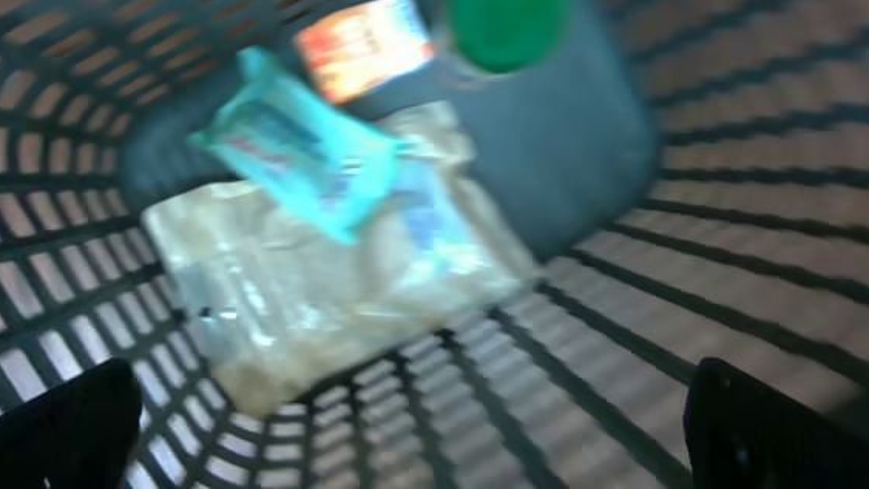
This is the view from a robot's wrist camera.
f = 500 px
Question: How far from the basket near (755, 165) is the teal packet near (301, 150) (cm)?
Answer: Approximately 27.4 cm

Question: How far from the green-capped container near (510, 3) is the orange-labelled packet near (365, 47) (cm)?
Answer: Approximately 10.2 cm

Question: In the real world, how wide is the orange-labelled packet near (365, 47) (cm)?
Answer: Approximately 5.5 cm

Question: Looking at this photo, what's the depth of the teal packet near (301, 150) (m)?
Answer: Approximately 0.331 m

